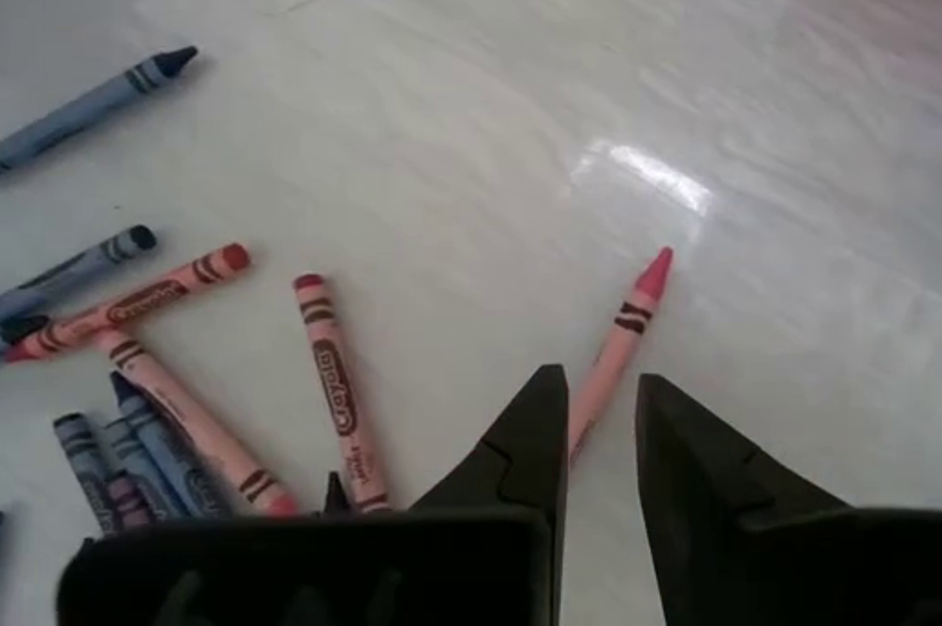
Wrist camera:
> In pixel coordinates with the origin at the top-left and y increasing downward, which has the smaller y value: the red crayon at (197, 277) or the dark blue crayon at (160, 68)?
The dark blue crayon
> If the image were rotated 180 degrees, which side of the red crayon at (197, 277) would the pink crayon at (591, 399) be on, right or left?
Left
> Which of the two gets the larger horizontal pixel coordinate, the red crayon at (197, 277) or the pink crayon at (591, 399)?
The pink crayon
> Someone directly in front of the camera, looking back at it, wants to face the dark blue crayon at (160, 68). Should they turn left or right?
Right
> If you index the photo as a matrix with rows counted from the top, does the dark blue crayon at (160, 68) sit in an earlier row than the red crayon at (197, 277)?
Yes
